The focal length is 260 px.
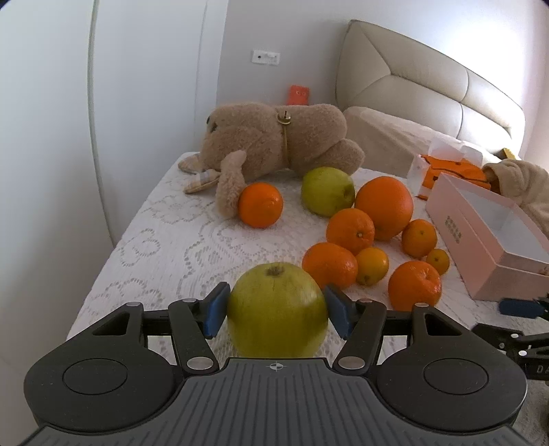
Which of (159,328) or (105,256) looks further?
(105,256)

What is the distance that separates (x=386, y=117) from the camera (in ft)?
3.627

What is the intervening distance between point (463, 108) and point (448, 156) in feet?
5.033

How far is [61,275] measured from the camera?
13.86 inches

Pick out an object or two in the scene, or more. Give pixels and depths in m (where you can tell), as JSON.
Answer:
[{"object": "padded headboard", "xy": [429, 82], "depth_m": 1.246}, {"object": "green fruit", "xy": [275, 292], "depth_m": 0.115}, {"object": "white lace cover", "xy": [165, 247]}, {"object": "brown plush bear", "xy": [275, 141], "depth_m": 0.299}]

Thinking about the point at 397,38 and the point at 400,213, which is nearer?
the point at 400,213

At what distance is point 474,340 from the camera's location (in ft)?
0.187

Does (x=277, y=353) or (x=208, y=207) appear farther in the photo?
(x=208, y=207)

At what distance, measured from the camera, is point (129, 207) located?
2.080 ft

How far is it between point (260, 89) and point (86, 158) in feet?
4.359

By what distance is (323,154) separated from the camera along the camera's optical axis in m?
0.327

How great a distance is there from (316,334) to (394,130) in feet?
3.224

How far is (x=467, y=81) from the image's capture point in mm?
1199

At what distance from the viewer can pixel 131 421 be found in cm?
3.5

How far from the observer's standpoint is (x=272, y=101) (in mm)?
1524

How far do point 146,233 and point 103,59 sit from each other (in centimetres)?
42.5

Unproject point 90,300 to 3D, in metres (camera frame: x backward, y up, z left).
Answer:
(-0.154, -0.059, 0.142)

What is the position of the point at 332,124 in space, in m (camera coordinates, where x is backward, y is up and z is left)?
(-0.304, 0.125, -0.073)
